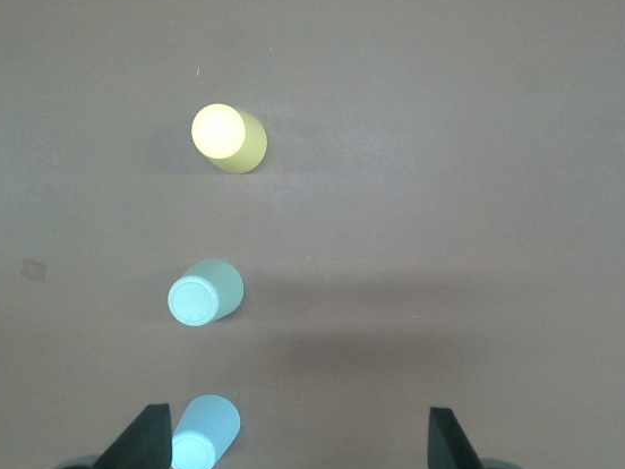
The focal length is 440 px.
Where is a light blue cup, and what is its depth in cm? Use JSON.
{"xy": [203, 435], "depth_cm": 49.4}
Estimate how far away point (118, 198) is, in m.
0.546
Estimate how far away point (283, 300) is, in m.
0.558
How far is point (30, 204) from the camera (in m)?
0.548
